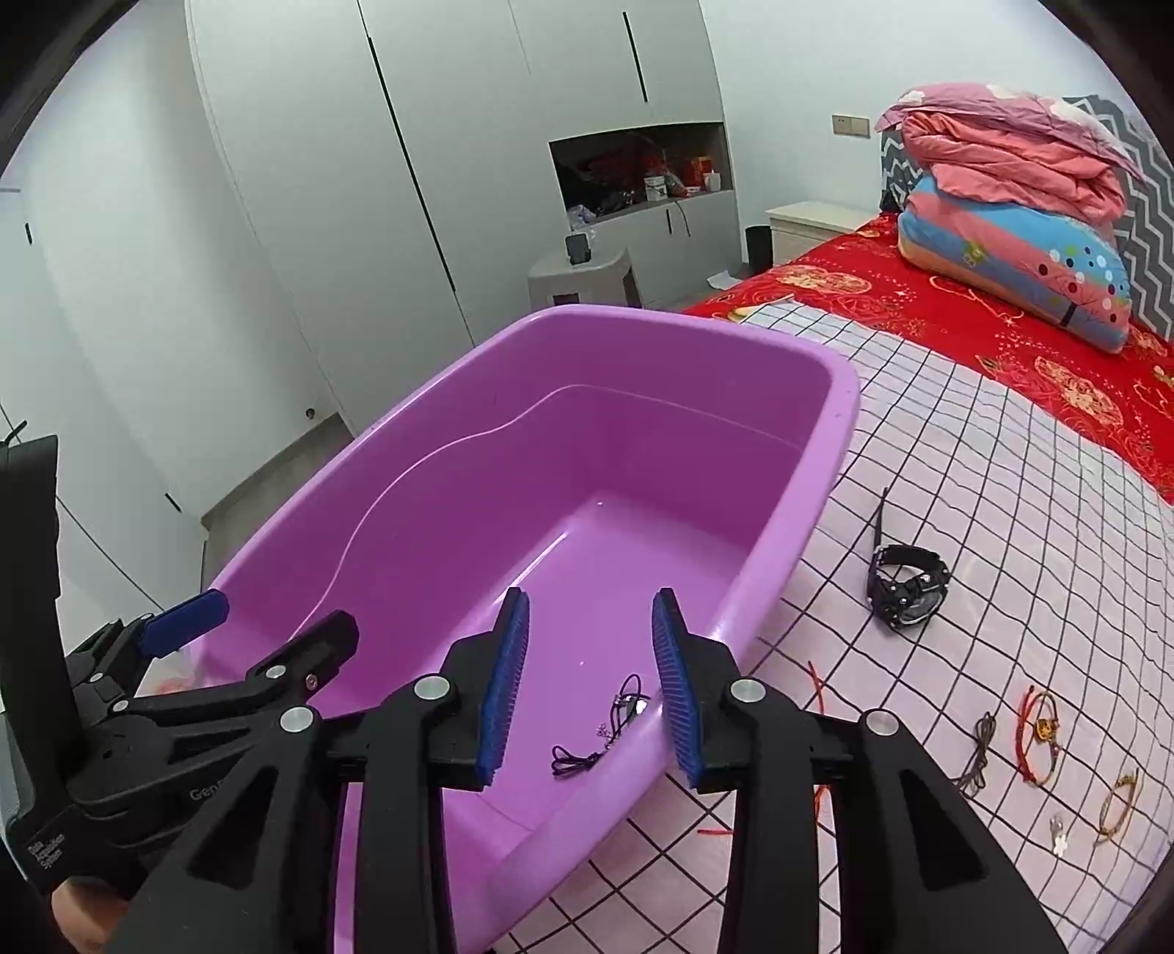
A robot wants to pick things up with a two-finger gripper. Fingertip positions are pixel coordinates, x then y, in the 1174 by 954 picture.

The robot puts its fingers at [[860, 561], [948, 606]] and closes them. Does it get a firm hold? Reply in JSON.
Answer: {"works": true}

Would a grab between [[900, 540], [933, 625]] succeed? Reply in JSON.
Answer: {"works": true}

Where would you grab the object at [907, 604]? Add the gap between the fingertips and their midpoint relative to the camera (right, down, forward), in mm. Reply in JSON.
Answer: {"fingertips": [[861, 553], [947, 613]], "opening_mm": 90, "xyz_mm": [243, 63, 283]}

